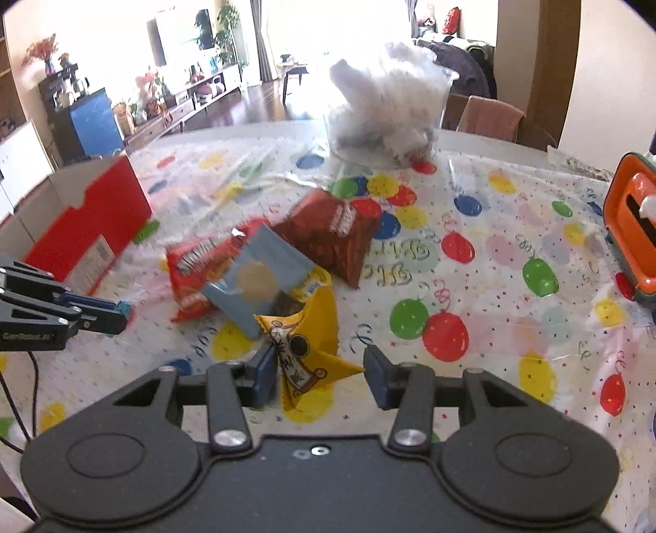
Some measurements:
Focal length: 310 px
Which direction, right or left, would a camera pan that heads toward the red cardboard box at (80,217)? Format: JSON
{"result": "left"}
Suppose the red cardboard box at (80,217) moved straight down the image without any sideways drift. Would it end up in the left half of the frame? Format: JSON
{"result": "yes"}
